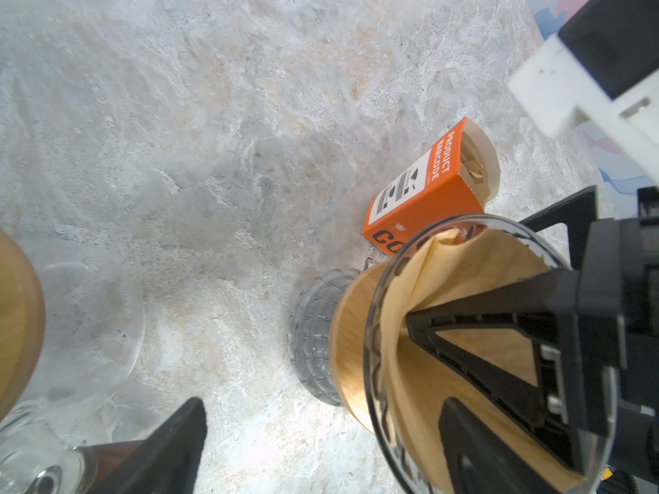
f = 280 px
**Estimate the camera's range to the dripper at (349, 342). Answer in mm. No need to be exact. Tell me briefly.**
The camera sees the dripper at (349, 342) at a depth of 151 mm.

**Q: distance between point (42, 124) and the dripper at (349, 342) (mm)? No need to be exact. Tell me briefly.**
A straight line from point (42, 124) to the dripper at (349, 342) would be 277 mm long.

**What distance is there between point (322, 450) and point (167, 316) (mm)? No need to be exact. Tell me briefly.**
The segment joining point (322, 450) and point (167, 316) has a length of 171 mm.

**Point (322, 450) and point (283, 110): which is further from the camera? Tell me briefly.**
Looking at point (322, 450) and point (283, 110), the one further back is point (283, 110).

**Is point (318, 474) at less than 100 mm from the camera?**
No.

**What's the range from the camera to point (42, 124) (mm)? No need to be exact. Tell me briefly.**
Point (42, 124) appears at a camera distance of 213 mm.

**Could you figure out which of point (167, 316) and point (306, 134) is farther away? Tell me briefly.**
Out of point (167, 316) and point (306, 134), the one further from the camera is point (306, 134).

